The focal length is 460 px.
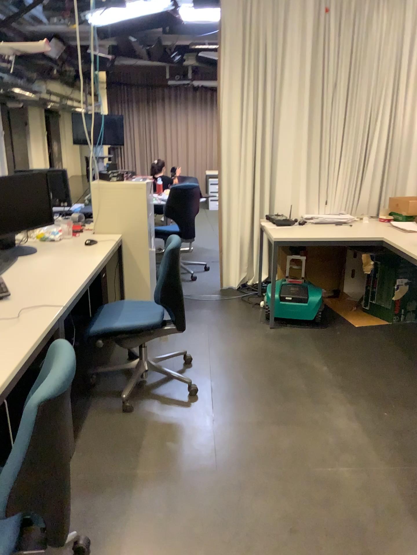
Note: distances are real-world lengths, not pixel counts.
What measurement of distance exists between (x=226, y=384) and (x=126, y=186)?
5.35 ft

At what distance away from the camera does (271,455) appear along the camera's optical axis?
2.19 metres

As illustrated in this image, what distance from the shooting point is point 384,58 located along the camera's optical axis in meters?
3.97

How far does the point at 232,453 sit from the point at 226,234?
2.48m

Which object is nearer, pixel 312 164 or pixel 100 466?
pixel 100 466

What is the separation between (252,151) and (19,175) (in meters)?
2.08

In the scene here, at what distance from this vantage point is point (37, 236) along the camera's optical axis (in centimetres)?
303

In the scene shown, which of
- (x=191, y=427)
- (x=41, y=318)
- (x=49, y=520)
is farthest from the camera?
(x=191, y=427)

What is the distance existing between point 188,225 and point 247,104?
4.31 ft

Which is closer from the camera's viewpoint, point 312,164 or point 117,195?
point 117,195

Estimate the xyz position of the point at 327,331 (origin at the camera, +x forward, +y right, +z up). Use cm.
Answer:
(359, 92, -43)

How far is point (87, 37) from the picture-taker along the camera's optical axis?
123 inches

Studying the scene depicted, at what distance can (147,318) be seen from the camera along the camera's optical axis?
264 cm

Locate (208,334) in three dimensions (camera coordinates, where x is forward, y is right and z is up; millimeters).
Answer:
(3531, -7, -443)

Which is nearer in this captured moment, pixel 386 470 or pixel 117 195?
pixel 386 470

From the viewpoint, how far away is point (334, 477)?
205 cm

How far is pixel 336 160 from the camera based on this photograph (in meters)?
4.21

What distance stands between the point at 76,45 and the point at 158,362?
7.21 ft

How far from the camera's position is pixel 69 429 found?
7.06 ft

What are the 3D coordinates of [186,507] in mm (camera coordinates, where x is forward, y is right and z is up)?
(1886, -92, -944)

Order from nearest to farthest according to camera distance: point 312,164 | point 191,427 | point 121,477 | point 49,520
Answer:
1. point 49,520
2. point 121,477
3. point 191,427
4. point 312,164

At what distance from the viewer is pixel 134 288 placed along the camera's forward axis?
367 centimetres

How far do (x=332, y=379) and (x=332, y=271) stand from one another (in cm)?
173
